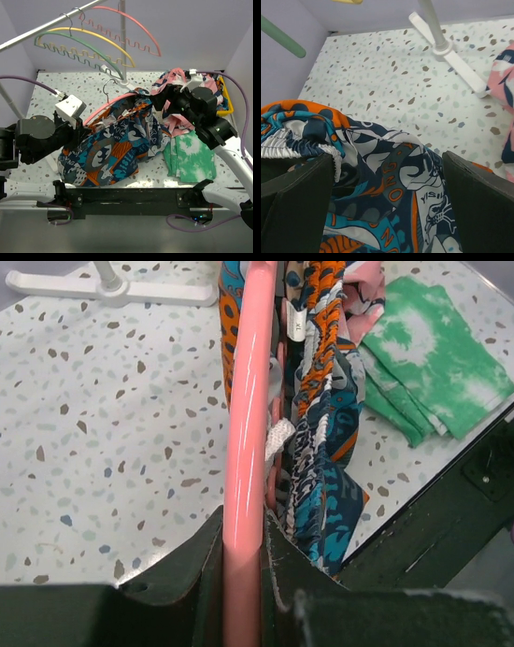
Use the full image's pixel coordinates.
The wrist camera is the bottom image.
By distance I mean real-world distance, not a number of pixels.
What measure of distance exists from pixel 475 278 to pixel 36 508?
0.873 metres

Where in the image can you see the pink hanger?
[248, 403]

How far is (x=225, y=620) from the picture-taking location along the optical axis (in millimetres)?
98

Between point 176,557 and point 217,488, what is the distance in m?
0.466

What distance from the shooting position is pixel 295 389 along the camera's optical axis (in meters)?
0.169

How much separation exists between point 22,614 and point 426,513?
22.96 inches

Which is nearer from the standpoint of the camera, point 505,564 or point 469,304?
point 505,564

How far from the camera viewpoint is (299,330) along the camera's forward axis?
0.161 meters

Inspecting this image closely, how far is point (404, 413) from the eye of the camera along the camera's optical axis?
0.566 metres

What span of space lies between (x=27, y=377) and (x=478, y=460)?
0.748 meters

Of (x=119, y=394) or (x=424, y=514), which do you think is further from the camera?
(x=119, y=394)

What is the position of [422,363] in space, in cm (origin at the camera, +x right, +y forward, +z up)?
(27.1, 58.4, 14.8)

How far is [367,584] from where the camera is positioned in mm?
508

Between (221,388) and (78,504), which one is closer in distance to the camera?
(78,504)

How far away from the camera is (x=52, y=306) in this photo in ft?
2.157

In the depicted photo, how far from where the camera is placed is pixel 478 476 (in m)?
0.553

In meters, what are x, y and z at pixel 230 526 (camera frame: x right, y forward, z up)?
(-0.007, 0.103, -0.021)

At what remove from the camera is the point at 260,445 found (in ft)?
0.359
